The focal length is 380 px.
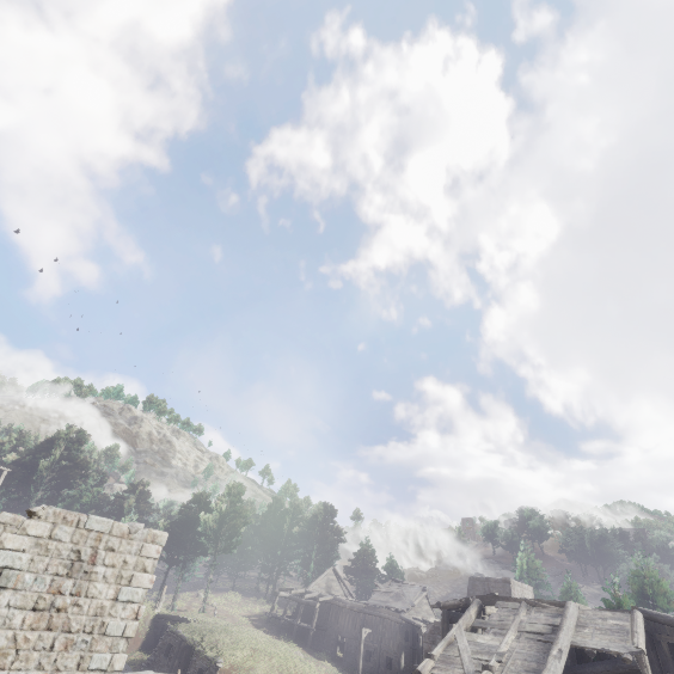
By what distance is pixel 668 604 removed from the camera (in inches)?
1142

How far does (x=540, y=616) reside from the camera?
16763 millimetres

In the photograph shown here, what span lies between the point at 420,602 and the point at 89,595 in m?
40.5

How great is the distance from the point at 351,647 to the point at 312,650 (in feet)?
13.8

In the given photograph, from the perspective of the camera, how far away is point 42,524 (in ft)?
36.1

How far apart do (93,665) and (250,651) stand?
1767 cm

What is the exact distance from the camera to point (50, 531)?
11123 millimetres

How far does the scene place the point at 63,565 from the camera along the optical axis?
1108 cm

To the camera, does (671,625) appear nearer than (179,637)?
Yes

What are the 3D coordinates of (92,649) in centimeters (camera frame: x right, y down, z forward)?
(-704, 909, 1093)

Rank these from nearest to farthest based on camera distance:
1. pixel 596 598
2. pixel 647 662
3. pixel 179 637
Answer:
pixel 647 662
pixel 179 637
pixel 596 598

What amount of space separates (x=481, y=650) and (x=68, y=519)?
53.5 feet

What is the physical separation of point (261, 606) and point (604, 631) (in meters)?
51.7

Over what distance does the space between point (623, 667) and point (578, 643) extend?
1424mm

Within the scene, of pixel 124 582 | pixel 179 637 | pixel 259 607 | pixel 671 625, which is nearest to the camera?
pixel 124 582

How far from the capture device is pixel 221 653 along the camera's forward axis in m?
23.5

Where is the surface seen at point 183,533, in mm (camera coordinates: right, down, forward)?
(-18130, 23588, 45062)

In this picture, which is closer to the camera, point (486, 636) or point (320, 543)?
point (486, 636)

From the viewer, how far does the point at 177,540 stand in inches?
1749

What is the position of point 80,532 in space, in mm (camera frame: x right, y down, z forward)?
(-7761, 6004, 11622)

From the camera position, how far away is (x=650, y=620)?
15.0 metres

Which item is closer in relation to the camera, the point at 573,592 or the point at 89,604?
the point at 89,604

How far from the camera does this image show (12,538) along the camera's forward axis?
10.4m
